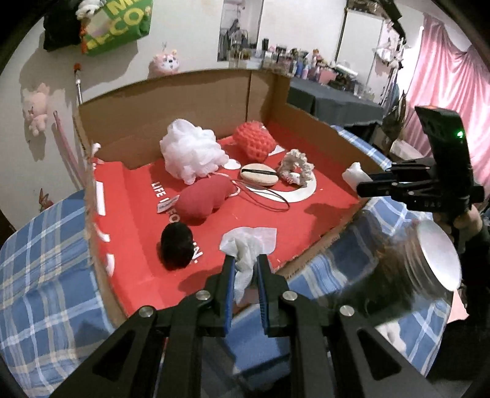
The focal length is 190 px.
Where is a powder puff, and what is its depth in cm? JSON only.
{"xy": [259, 178], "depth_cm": 25.4}
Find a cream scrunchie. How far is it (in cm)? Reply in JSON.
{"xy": [295, 167], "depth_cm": 27.3}
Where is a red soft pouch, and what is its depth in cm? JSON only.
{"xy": [203, 198], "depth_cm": 20.1}
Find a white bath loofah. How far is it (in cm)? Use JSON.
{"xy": [192, 150], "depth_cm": 21.5}
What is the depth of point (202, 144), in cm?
22.7
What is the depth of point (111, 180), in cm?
20.2
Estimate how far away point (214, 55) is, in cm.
83.1
